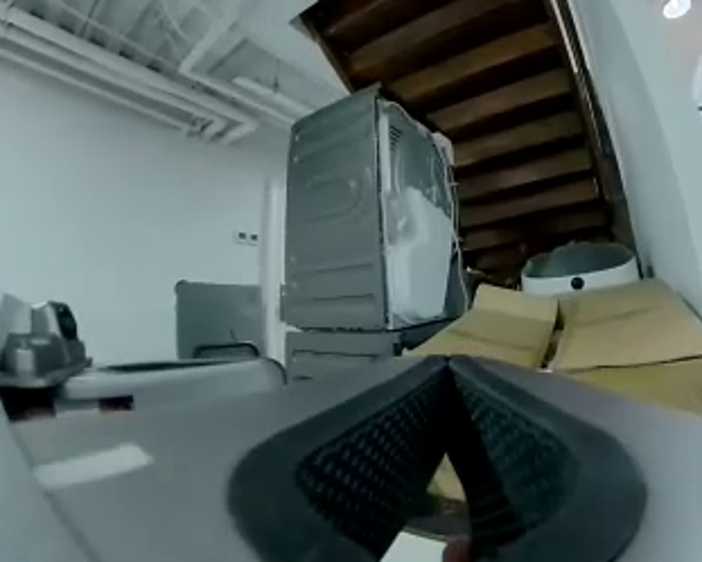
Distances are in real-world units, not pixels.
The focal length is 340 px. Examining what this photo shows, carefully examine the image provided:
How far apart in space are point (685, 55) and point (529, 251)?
4.602 meters

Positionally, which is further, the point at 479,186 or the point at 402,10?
the point at 479,186

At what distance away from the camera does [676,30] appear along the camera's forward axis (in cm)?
256.8

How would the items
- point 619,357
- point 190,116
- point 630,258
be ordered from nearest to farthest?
point 619,357
point 630,258
point 190,116

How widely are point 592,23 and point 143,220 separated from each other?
9.295ft

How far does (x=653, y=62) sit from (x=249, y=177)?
9.520 feet

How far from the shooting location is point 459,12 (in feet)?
4.025

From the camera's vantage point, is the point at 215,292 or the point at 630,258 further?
the point at 215,292

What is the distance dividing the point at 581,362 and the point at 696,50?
236.77 inches

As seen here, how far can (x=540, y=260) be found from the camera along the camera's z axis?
132.8 centimetres

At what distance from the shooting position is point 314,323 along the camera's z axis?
1213mm

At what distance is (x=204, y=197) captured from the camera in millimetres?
2610

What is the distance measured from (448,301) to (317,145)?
752 mm

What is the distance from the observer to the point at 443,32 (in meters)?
1.321

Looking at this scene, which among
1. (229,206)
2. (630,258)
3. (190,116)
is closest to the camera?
(630,258)

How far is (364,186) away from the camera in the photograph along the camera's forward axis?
1075 millimetres

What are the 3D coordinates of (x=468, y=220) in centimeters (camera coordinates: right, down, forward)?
(85.6, -43.2, 238.4)

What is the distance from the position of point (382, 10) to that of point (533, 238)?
183.3 centimetres

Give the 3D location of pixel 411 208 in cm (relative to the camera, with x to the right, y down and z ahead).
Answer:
(20.1, -24.0, 112.4)

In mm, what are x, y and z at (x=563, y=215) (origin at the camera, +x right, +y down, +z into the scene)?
(1454, -403, 2020)

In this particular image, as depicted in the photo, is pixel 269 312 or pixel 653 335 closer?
pixel 653 335

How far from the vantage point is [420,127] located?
1233mm

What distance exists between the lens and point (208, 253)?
2618 mm
